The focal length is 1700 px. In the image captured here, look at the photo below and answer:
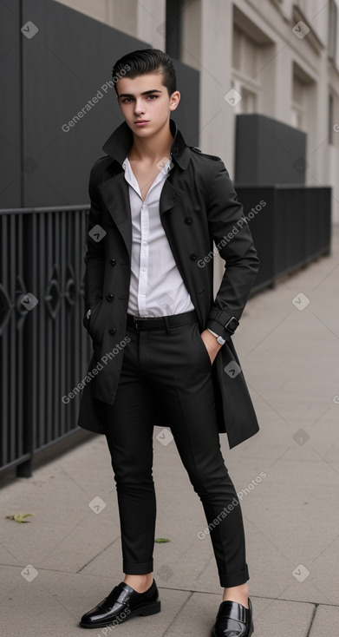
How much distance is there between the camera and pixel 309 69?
3974 cm

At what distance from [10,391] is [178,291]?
3.24m

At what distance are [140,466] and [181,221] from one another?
92cm

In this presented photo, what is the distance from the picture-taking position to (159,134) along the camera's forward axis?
18.5ft

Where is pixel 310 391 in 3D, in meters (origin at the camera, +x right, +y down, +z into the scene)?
(1.06, 0.55, 12.75)

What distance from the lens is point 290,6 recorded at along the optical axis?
32.7m

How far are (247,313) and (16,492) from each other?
36.1ft

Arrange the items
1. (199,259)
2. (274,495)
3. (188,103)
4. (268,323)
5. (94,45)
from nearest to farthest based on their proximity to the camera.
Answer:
1. (199,259)
2. (274,495)
3. (94,45)
4. (188,103)
5. (268,323)

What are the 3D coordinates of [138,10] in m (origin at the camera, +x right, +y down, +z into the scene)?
(-0.26, -2.61, 14.45)

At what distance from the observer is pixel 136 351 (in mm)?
5724

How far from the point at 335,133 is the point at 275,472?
1894 inches

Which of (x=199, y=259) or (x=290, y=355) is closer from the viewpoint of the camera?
(x=199, y=259)

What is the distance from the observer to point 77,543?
753 cm

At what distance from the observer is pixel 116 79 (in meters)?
5.54

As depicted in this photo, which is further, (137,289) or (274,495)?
(274,495)

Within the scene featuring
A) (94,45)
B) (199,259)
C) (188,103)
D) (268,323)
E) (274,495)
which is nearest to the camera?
(199,259)

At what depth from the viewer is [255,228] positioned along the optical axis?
22.3 metres

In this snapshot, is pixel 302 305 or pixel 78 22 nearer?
pixel 78 22

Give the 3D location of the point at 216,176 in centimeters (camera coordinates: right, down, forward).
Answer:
(15, -47, 563)

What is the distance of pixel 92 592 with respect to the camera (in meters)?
6.60

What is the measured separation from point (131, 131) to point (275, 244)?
1734 centimetres

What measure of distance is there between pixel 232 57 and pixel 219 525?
827 inches

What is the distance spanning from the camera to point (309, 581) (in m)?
6.80
